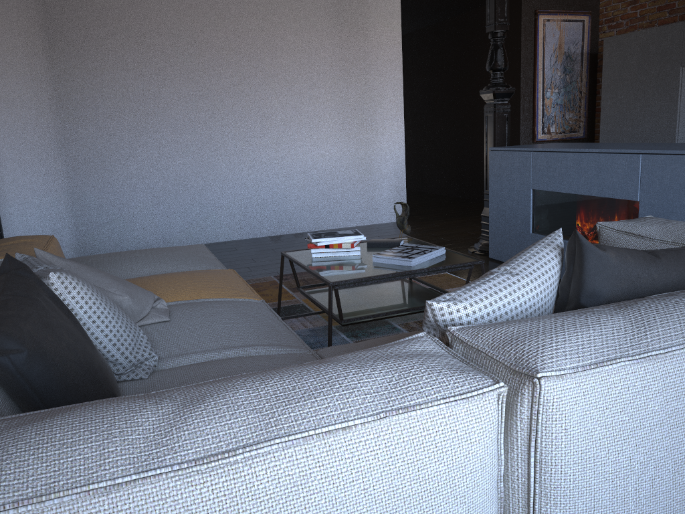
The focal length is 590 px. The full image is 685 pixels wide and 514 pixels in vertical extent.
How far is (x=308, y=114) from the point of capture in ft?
19.6

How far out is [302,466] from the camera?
78 cm

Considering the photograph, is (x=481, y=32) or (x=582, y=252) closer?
(x=582, y=252)

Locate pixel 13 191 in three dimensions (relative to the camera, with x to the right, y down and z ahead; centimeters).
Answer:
(-287, -60, 517)

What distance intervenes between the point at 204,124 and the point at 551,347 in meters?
5.16

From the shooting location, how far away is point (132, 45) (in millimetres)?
5301

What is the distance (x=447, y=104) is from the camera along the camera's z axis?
8.34 metres

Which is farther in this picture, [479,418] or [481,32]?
[481,32]

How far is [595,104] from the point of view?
7.25 metres

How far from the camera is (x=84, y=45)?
16.9 ft

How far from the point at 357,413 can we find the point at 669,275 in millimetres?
939

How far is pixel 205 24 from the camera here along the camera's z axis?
5.48m

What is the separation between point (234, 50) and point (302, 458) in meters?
5.43

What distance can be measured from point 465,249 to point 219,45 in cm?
297

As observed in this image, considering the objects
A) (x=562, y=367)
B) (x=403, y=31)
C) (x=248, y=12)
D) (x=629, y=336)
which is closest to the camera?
(x=562, y=367)

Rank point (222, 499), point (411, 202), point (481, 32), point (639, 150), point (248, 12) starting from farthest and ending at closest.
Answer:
point (411, 202) > point (481, 32) > point (248, 12) > point (639, 150) > point (222, 499)

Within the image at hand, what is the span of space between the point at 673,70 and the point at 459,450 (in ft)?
18.9

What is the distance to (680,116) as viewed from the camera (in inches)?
215

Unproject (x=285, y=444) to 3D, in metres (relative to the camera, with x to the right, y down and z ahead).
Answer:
(-0.08, 0.24, 0.78)

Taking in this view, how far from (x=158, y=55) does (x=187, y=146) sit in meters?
0.84

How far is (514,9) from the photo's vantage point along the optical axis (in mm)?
6754

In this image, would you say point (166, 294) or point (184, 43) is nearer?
point (166, 294)

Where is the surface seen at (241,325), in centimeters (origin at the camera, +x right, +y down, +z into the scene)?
(-34, 22, 198)
